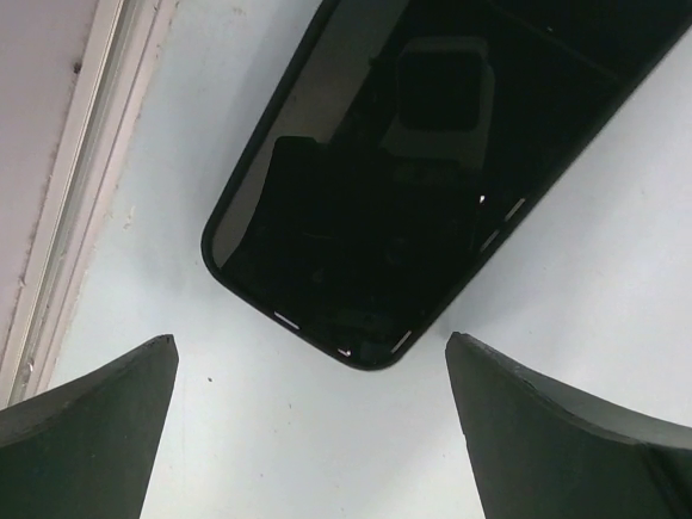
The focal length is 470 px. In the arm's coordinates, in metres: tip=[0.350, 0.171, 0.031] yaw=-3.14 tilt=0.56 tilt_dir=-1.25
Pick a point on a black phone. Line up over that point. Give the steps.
Black phone: at (422, 119)
Where the gripper would land: (313, 340)
Gap right in the picture ≈ 0.030 m
Gap up in the picture ≈ 0.068 m
Picture right, in the arm's axes = (cos(yaw), sin(yaw)) = (cos(-3.14), sin(-3.14)) = (-1.000, -0.002)
Picture up, in the arm's axes = (-sin(yaw), cos(yaw)) = (0.002, -1.000)
Move = gap right × picture right + gap up × picture up = 0.030 × (-1.000, -0.002) + 0.068 × (0.002, -1.000) = (-0.030, -0.068) m
Goal = tip + move = (0.350, 0.171) + (-0.030, -0.068) = (0.320, 0.103) m
Length of the move = √((-0.030)² + (-0.068)²) = 0.074 m
Already lined up (within 0.02 m)? 0.074 ≥ 0.02, so no
